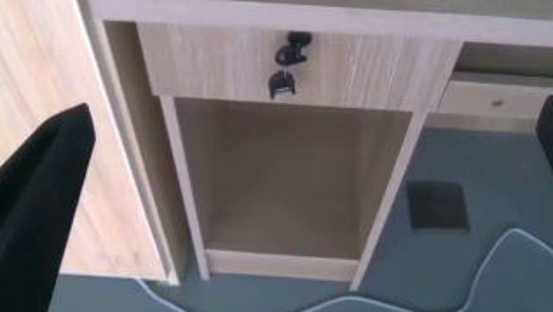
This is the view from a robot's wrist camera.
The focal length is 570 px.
### Find which of pixel (4, 107) and pixel (142, 300) lies farther from the camera.
pixel (142, 300)

### What is the distance between the camera and pixel (339, 154) in mm?
~1034mm

### Would you say pixel (260, 185) or pixel (96, 82) is farther from the camera?
pixel (260, 185)

### farther from camera: pixel (58, 33) or pixel (121, 169)?
pixel (121, 169)

